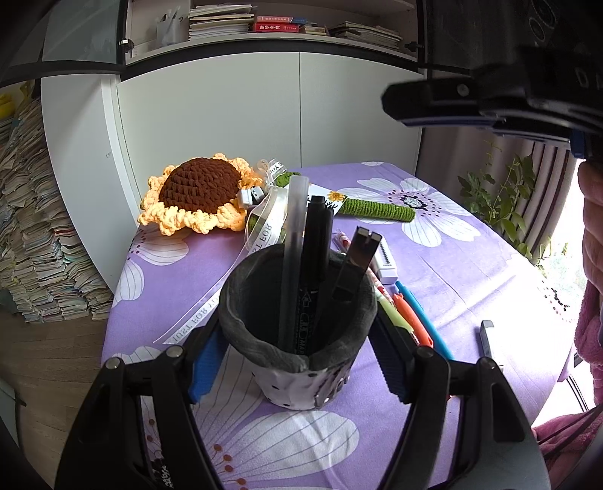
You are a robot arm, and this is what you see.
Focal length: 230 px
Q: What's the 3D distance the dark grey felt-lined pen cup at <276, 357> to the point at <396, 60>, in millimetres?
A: Somewhere around 962 millimetres.
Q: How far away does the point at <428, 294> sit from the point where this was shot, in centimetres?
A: That's 22.0 centimetres.
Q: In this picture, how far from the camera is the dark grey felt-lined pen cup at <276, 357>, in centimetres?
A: Its depth is about 7.7 centimetres.
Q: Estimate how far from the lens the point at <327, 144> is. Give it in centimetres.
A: About 71.3 centimetres.
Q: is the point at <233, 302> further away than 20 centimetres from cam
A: no
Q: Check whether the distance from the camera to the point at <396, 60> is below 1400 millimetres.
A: yes
